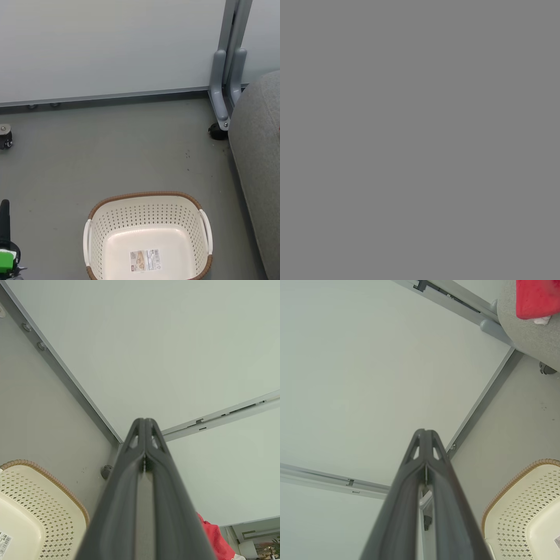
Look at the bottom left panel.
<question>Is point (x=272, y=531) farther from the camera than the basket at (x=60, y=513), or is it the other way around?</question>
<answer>Point (x=272, y=531).</answer>
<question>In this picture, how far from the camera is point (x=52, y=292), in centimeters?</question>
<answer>66.3 centimeters.</answer>
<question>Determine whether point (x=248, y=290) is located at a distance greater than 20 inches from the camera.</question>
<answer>Yes.</answer>
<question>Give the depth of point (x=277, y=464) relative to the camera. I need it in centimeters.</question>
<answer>99.7 centimeters.</answer>
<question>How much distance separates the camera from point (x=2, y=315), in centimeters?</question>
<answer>60.4 centimeters.</answer>
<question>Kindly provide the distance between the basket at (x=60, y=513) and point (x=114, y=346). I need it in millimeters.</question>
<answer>619 millimeters.</answer>
